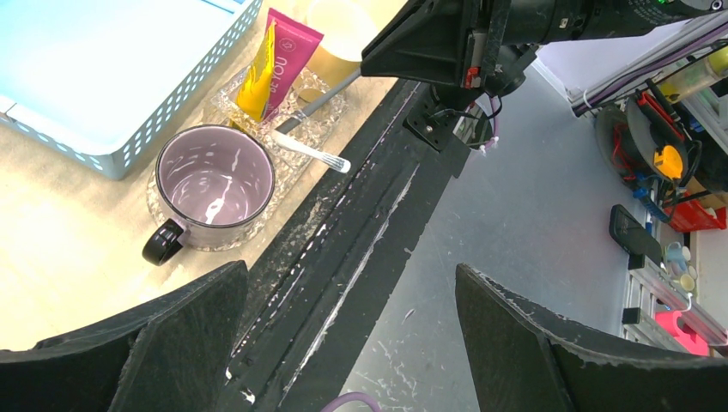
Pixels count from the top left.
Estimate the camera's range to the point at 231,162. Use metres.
0.339 metres
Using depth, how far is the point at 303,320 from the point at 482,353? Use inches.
11.5 inches
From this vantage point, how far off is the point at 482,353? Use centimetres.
11.1 centimetres
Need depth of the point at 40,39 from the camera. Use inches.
13.5 inches
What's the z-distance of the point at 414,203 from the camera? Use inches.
19.2 inches
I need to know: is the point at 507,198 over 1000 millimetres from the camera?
nope
